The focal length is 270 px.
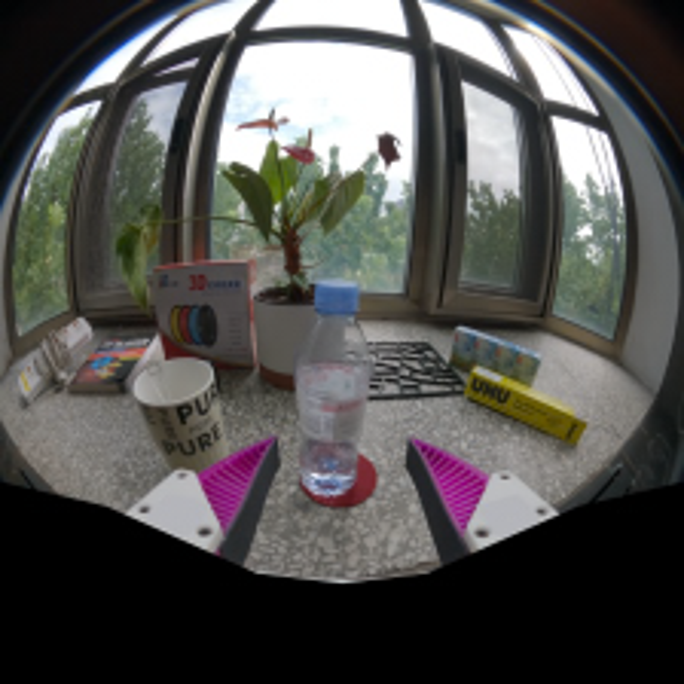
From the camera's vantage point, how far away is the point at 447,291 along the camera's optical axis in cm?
75.3

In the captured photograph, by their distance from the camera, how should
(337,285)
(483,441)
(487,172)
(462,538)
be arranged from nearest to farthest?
(462,538) → (337,285) → (483,441) → (487,172)

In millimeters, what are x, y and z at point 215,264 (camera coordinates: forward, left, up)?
(418, 223, 135)

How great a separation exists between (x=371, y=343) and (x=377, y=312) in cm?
21.9

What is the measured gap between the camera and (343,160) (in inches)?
26.11

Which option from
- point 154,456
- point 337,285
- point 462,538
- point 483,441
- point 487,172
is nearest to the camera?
point 462,538

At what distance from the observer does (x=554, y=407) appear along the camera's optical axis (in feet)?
1.057

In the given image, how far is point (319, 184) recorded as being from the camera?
46.3 centimetres

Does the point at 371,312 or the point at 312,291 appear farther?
the point at 371,312

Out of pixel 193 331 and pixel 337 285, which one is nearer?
pixel 337 285

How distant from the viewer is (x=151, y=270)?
686 millimetres

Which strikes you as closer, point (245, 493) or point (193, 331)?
point (245, 493)

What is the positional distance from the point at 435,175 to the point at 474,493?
84.1cm

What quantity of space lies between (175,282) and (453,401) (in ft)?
1.806

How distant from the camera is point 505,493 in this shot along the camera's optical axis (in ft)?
0.254

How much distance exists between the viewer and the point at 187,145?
0.477 metres

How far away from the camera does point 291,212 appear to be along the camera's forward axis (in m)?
0.439

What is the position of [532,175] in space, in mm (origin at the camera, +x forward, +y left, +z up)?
(689, -767, 666)

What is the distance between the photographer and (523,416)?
36.2cm

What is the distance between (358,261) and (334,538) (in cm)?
74.5

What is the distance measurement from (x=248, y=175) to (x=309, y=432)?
0.353 m

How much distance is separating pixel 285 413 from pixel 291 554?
0.741 feet

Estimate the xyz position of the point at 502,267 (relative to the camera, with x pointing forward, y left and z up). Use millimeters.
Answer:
(859, -609, 282)
